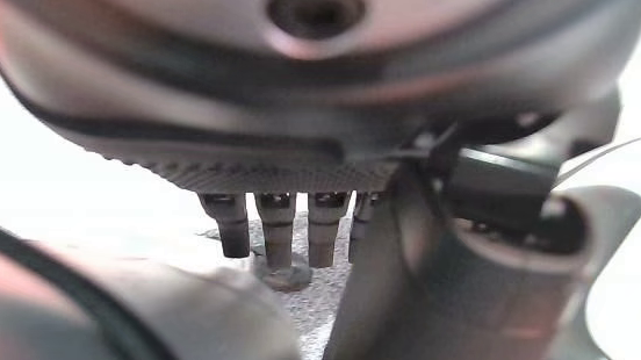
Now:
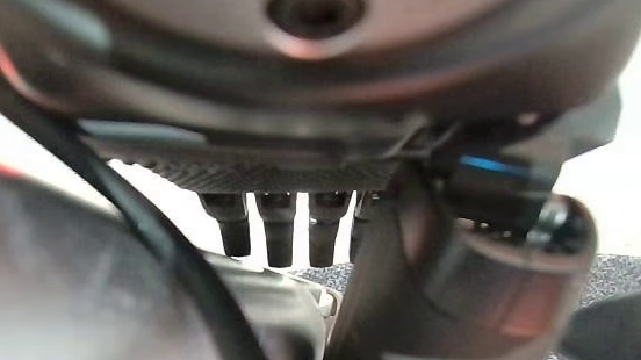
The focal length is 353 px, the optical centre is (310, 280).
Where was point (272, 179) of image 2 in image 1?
on the gripper
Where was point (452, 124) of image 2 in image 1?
on the gripper
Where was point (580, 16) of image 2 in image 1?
on the gripper
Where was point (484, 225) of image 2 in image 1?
on the gripper
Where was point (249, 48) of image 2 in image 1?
on the gripper
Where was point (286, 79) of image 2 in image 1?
on the gripper
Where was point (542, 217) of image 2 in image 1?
on the gripper
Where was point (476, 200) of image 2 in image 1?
on the gripper
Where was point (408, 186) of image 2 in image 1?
on the gripper
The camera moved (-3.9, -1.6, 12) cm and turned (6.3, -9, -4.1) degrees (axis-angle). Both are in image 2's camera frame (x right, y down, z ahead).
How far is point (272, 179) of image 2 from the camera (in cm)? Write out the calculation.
In image 1: it moves with the camera, so can't triangulate
Depth ≈ 8.1 cm
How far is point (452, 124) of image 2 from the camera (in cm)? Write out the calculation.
In image 1: it moves with the camera, so can't triangulate
Depth ≈ 5.5 cm
